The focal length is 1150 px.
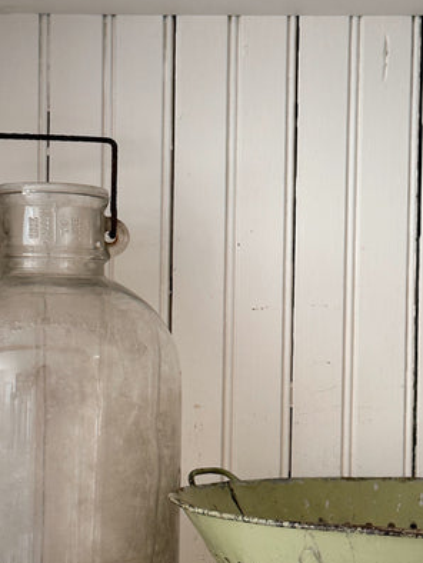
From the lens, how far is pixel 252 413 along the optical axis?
943 mm

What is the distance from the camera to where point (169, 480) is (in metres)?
0.82

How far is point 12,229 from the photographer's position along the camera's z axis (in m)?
0.84

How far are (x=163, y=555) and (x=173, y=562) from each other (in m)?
0.02

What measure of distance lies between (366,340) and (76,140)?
28cm

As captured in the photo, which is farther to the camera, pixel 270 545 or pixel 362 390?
pixel 362 390

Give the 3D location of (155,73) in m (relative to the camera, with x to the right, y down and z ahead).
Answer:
(-0.05, -0.17, 0.96)

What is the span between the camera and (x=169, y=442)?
0.83 m

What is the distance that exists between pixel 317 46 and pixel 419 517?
392 mm

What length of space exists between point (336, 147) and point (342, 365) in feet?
0.59

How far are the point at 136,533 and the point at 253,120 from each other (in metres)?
0.36

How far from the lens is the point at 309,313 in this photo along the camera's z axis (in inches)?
37.3

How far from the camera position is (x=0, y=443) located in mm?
777

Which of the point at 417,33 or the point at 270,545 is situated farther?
the point at 417,33

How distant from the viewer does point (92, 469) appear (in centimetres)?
79

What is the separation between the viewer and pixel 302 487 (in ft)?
2.82

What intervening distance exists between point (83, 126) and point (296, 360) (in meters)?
0.26

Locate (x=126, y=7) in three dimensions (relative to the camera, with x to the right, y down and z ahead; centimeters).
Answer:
(-7, -22, 94)

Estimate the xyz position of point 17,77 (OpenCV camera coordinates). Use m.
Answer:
(-0.16, -0.17, 0.97)

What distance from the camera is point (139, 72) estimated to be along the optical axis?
963 millimetres

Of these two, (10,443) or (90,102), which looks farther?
(90,102)
